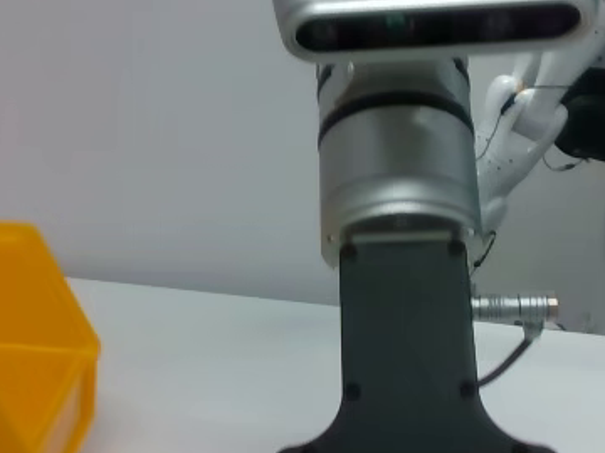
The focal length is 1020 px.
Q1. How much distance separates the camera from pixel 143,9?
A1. 84.0 cm

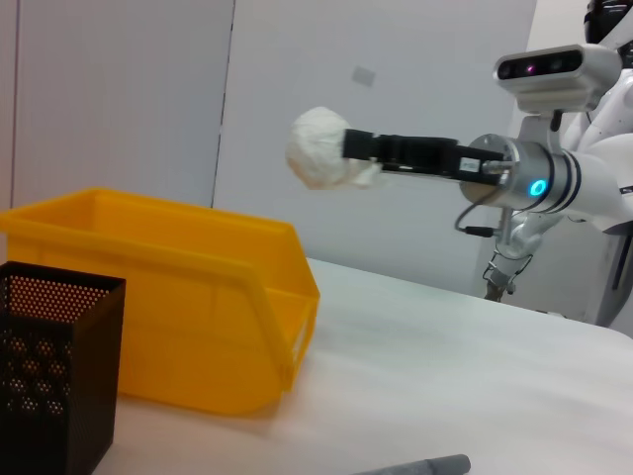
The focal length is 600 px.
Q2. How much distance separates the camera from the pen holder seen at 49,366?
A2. 29.9 cm

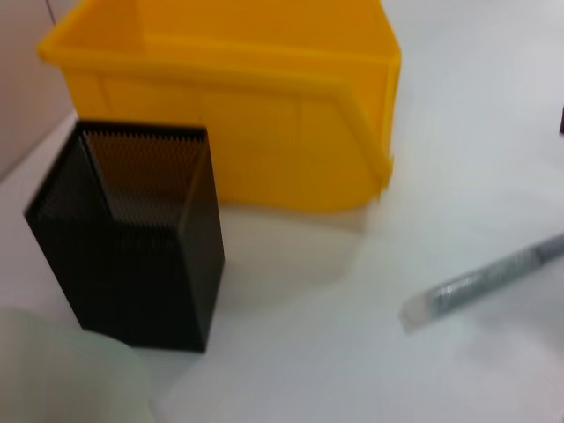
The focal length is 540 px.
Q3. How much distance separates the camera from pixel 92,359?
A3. 26.7 cm

